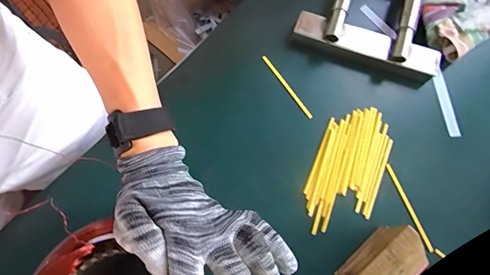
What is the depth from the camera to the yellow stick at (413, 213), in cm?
43.3
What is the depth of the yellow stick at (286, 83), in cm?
48.7
